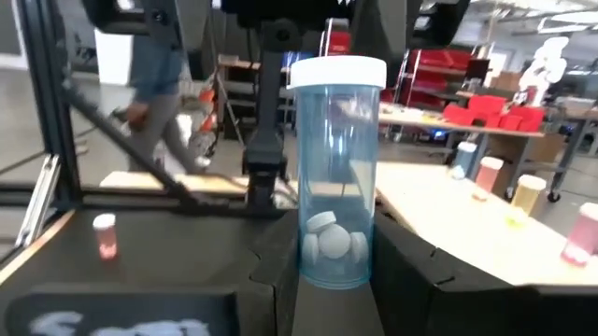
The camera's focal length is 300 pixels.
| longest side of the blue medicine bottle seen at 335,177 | 65 mm |
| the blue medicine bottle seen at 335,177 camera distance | 86 mm |
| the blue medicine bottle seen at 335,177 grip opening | 23 mm |
